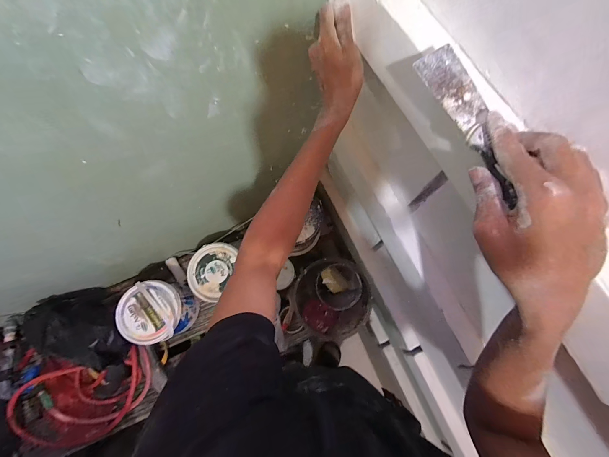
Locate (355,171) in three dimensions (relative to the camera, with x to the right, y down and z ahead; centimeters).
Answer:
(11.4, -12.6, 60.1)

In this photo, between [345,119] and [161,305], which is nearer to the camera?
[345,119]

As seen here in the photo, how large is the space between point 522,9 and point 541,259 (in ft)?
0.706

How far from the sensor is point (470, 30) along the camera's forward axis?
0.922 ft

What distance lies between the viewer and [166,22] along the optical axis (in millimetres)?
347

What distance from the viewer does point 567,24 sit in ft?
0.693

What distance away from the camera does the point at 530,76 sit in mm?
248

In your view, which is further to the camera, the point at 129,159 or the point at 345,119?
the point at 129,159

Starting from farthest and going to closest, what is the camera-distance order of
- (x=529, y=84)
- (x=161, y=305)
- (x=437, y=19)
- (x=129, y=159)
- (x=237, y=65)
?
(x=161, y=305) → (x=129, y=159) → (x=237, y=65) → (x=437, y=19) → (x=529, y=84)

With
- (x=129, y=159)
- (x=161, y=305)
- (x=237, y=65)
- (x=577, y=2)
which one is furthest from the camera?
(x=161, y=305)

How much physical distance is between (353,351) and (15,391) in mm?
1282

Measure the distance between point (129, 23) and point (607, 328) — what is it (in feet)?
1.918

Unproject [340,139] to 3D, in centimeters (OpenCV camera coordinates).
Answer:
(8.2, -20.3, 61.9)

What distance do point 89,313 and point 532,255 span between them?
98.1cm

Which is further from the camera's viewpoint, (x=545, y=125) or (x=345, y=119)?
(x=345, y=119)

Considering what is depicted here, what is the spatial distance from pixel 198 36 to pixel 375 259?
644mm

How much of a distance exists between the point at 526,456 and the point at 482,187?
1.071 ft

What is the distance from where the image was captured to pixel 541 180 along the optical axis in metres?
0.197

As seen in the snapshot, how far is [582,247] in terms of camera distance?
7.80 inches

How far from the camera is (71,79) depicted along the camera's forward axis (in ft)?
1.178

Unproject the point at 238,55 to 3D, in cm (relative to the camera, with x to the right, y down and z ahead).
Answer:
(-10.3, -27.3, 42.8)

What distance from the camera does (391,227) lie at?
0.545m

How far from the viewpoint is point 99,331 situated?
0.768m
